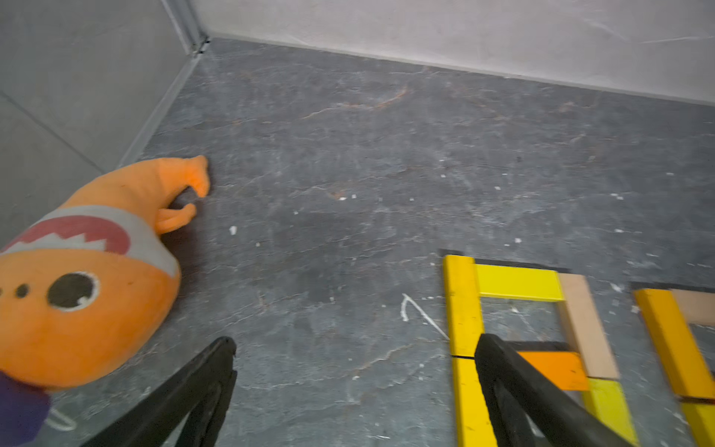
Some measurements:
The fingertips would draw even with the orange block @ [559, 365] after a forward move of 8.1cm.
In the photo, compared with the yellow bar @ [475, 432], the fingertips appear higher.
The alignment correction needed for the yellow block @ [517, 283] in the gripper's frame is 16.6cm right and 8.8cm down.
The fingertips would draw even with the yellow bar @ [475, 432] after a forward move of 4.2cm.
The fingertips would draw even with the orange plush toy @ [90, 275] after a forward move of 7.5cm.
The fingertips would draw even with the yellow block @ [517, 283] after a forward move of 13.6cm.
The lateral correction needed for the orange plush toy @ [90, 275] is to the left.
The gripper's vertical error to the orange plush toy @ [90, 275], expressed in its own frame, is 2.7cm down.
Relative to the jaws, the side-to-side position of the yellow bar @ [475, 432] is 9.5cm right.
